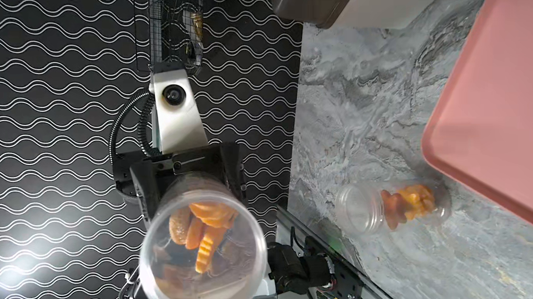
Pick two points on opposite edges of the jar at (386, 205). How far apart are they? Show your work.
True size ≈ 14.9 cm
Endpoints: (335, 211), (449, 198)
Size in pixels = √((449 - 335)² + (211 - 198)²) = 115 px
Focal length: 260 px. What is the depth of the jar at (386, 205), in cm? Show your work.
Depth = focal length · true size / size in pixels = 260 · 14.9 / 115 = 33.7 cm
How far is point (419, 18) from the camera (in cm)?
37.2
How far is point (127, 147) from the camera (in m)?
0.703
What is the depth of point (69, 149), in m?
0.671
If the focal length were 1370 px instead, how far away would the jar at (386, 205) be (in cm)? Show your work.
Depth = focal length · true size / size in pixels = 1370 · 14.9 / 115 = 177.5 cm
